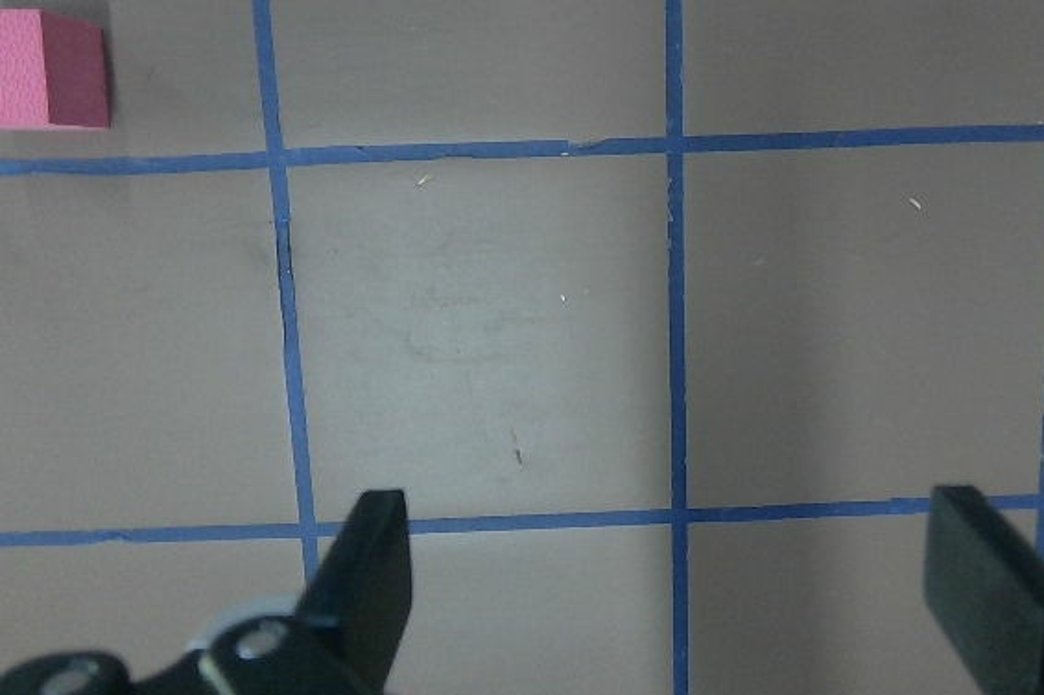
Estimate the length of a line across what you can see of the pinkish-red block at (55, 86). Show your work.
Actual size ≈ 6.1 cm
Opposite edges: (55, 13), (55, 128)
Size in the image = 128 − 13 = 115 px
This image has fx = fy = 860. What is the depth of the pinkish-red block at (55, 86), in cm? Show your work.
Distance from the camera = focal length × actual size / size in the image = 860 × 6.1 / 115 = 45.6 cm
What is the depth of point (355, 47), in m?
0.510
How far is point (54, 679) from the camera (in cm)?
9.1
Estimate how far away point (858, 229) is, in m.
0.535
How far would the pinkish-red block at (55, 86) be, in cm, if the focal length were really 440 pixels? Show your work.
Distance from the camera = focal length × actual size / size in the image = 440 × 6.1 / 115 = 23.3 cm
